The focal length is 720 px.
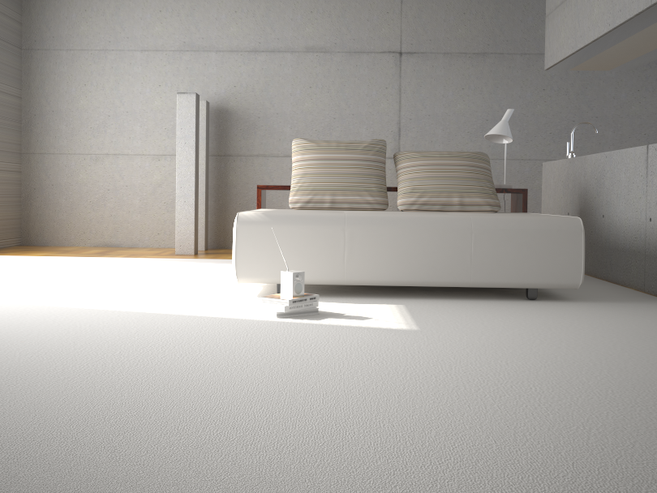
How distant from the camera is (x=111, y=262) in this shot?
6532 mm

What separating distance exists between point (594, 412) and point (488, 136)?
14.3 ft

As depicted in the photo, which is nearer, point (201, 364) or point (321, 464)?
point (321, 464)

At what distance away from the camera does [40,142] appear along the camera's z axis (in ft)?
27.4

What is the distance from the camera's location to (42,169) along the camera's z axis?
8.37 metres

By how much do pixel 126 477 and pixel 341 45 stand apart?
23.8 ft

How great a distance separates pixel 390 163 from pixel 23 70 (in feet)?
14.6

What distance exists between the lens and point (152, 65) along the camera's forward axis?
27.1 feet

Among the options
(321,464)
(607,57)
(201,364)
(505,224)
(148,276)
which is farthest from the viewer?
(607,57)

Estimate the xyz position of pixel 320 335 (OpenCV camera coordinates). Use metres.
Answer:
(-0.03, 0.40, 3.25)

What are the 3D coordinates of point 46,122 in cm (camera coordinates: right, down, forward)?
(-332, -146, 833)

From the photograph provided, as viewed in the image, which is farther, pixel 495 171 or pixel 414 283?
pixel 495 171

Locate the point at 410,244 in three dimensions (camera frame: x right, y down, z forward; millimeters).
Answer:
(497, -14, 4386)

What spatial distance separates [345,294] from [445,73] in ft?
14.7

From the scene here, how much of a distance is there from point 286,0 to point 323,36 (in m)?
0.59

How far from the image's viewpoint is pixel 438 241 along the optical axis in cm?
438

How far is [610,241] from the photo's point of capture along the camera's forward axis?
5.59 metres

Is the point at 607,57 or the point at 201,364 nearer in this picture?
the point at 201,364

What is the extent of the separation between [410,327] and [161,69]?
5871 millimetres

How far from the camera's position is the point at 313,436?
188cm

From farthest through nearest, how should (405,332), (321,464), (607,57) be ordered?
(607,57) > (405,332) > (321,464)

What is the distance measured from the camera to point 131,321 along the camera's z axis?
3516 millimetres

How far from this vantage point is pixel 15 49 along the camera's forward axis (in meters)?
8.10
